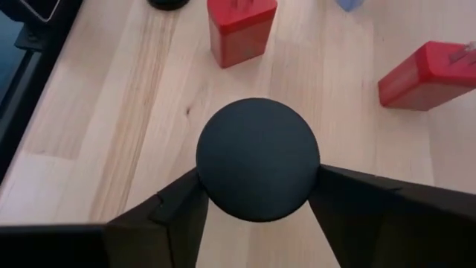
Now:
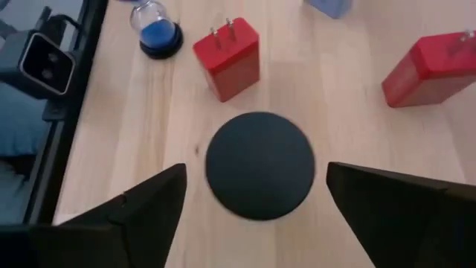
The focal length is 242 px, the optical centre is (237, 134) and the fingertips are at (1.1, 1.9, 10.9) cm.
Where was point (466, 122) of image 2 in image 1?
[445, 133]
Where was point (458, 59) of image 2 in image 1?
[458, 68]
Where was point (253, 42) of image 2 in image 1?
[272, 8]
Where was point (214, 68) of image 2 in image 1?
[226, 25]
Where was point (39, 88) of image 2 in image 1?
[17, 6]
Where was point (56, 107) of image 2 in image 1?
[34, 35]
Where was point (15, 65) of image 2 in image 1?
out of view
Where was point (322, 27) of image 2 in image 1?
[332, 18]
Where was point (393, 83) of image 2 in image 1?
[390, 82]
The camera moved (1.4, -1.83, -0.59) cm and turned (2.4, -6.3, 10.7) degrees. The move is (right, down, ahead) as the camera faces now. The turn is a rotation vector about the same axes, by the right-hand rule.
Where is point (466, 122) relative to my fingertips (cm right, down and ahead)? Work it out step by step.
In image 1: (445, 133)
Lens distortion: small
With the camera's turn undone = (445, 133) rotated by (-2.4, 6.3, -10.7) degrees = (492, 98)
Disparity in x = 492 - 466 = 26 px
Pixels from centre = 492 - 237 = 255 px
Depth = (focal length · move right - pixels from centre · move ahead) / disparity = (242 · 1.4 - 255 · (-0.59)) / 26 = (338.8 - (-150.45)) / 26 = 489.25 / 26 = 18.8 cm
Right of the camera ≈ 18.0 cm
Down from the camera ≈ -0.9 cm
From the fingertips = (right, down, depth) - fingertips = (18.0, -0.9, 18.8) - (1.1, 1.9, 10.9) = (16.9, -2.8, 7.9) cm
Would closing now pinch that exact spot? no
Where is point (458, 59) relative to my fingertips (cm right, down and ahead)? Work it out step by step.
In image 1: (458, 68)
Lens distortion: small
With the camera's turn undone = (458, 68) rotated by (-2.4, 6.3, -10.7) degrees = (491, 26)
Disparity in x = 491 - 458 = 33 px
Pixels from centre = 491 - 237 = 254 px
Depth = (focal length · move right - pixels from centre · move ahead) / disparity = (242 · 1.4 - 254 · (-0.59)) / 33 = (338.8 - (-149.86)) / 33 = 488.66 / 33 = 14.8 cm
Right of the camera ≈ 13.7 cm
Down from the camera ≈ -4.6 cm
From the fingertips = (right, down, depth) - fingertips = (13.7, -4.6, 14.8) - (1.1, 1.9, 10.9) = (12.6, -6.5, 3.9) cm
Would closing now pinch that exact spot? no
